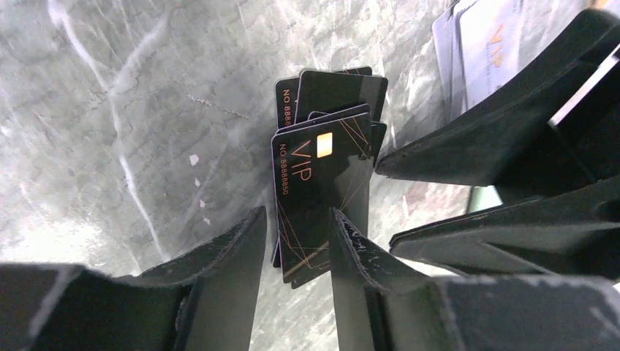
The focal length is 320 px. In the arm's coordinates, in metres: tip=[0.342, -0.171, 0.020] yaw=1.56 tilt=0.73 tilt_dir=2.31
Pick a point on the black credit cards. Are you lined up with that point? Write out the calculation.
Black credit cards: pixel (318, 183)
Going straight down, the gripper lands at: (292, 210)
Gap right in the picture ≈ 0.015 m
Gap up in the picture ≈ 0.011 m
Picture right, in the arm's axes = (cos(yaw), sin(yaw)) = (cos(1.56), sin(1.56)) = (0.011, 1.000)
Picture up, in the arm's axes = (-sin(yaw), cos(yaw)) = (-1.000, 0.011)
Move = gap right × picture right + gap up × picture up = 0.015 × (0.011, 1.000) + 0.011 × (-1.000, 0.011) = (-0.011, 0.015) m
Goal = tip + move = (0.342, -0.171) + (-0.011, 0.015) = (0.331, -0.156) m
Distance to move = √((-0.011)² + 0.015²) = 0.019 m
Lined up (within 0.02 m)? 0.019 < 0.02, so yes
